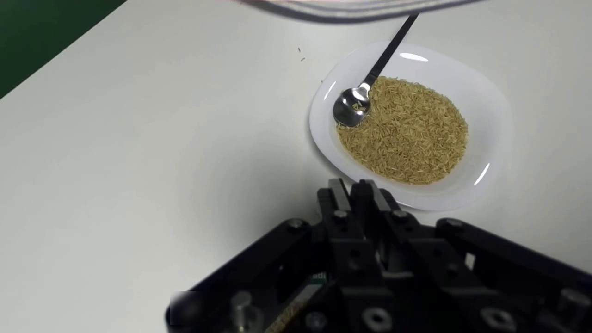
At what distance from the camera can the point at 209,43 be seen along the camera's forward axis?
0.455 meters

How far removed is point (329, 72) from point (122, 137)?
0.909ft

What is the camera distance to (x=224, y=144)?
1.241 ft

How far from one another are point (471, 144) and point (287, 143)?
0.211 m

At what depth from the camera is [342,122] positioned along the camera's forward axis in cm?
37.0

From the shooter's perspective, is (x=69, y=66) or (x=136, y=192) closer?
(x=136, y=192)

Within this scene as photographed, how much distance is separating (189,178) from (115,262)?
111 mm

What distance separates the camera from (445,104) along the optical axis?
1.283 feet

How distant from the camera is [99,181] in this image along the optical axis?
357 mm

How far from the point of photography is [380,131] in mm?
374

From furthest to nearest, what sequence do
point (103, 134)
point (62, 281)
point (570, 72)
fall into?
point (570, 72) > point (103, 134) > point (62, 281)

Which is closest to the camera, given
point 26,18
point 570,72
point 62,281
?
point 62,281

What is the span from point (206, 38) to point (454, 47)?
0.354 m

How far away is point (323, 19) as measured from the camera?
48.1 cm

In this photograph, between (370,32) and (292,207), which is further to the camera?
(370,32)

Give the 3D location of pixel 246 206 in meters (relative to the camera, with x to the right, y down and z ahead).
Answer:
(-0.048, 0.044, 0.343)

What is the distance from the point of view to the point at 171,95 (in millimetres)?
412

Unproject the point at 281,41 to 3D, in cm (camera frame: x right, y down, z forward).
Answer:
(-1.4, -18.0, 45.8)

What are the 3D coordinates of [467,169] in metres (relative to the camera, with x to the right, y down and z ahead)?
(0.191, 0.004, 0.343)

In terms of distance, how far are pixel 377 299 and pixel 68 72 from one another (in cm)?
50.2

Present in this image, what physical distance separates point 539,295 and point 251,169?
29.6 cm

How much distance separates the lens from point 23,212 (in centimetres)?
34.0

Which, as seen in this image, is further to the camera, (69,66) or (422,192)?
(69,66)
